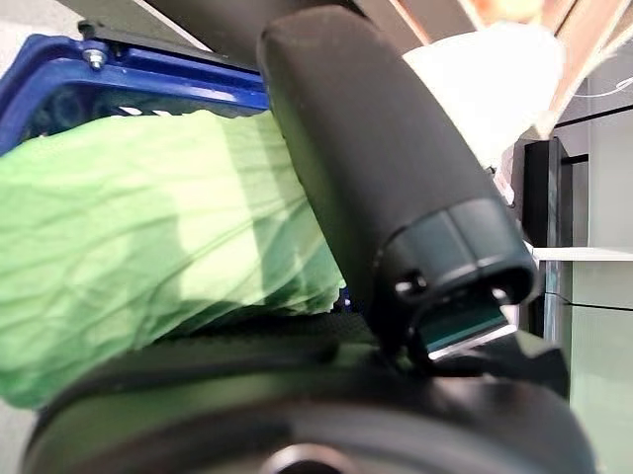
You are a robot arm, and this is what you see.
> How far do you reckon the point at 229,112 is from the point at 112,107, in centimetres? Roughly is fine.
11
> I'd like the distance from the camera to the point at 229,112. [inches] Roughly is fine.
13
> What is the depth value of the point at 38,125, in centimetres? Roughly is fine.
22
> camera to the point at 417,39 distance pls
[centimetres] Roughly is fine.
35
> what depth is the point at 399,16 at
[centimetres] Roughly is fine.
34
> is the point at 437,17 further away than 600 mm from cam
no
